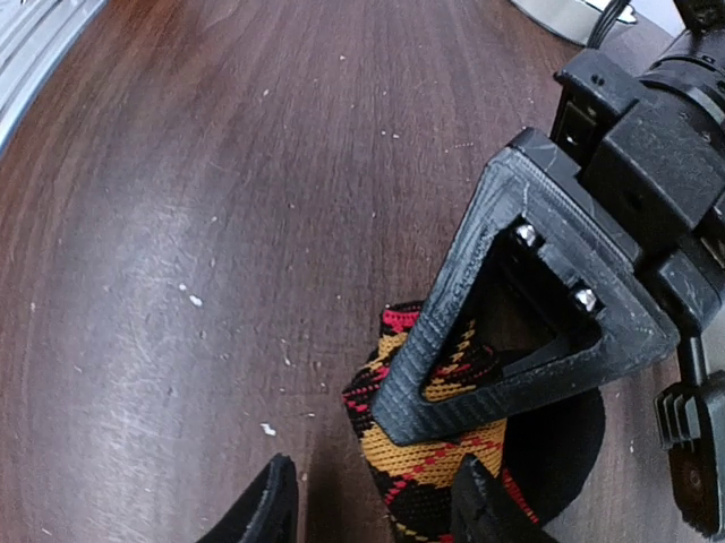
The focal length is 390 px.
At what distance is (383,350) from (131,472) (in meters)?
0.095

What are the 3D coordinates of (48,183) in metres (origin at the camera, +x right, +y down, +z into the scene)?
(-0.141, -0.038, 0.125)

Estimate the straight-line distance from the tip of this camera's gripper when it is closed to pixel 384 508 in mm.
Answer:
33

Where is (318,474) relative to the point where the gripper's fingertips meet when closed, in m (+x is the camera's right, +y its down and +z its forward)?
(-0.018, 0.013, 0.021)

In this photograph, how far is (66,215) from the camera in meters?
0.123

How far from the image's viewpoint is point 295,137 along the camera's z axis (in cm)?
15.7

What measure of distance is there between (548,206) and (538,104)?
16.4 cm

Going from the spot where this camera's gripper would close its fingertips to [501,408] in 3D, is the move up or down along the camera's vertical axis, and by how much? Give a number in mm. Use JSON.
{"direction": "up", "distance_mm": 20}

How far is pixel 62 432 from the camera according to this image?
9.6 cm

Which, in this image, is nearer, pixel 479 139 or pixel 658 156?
pixel 658 156

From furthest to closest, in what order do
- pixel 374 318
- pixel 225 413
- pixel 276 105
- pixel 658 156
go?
pixel 276 105
pixel 374 318
pixel 225 413
pixel 658 156

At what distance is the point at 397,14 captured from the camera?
21.1 cm

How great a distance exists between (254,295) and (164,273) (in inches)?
1.37

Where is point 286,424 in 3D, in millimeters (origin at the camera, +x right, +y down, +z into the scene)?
(-27, 51, 117)

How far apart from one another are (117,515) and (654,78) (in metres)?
0.225

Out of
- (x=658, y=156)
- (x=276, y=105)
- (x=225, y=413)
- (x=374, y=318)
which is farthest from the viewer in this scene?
(x=276, y=105)

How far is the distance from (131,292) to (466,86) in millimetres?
193

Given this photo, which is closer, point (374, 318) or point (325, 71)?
point (374, 318)

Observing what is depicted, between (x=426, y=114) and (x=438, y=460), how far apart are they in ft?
0.505

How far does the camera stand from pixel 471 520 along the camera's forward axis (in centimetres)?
7.0

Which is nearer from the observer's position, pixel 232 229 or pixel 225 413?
pixel 225 413

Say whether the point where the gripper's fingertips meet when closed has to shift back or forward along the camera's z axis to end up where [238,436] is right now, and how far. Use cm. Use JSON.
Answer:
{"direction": "forward", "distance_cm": 2.0}

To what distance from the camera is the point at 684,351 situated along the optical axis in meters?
0.086

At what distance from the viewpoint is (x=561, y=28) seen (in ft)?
0.794

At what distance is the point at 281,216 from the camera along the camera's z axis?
0.143 m

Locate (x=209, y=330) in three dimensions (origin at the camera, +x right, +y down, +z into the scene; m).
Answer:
(-0.054, 0.021, 0.122)

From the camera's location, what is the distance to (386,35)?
0.199 meters
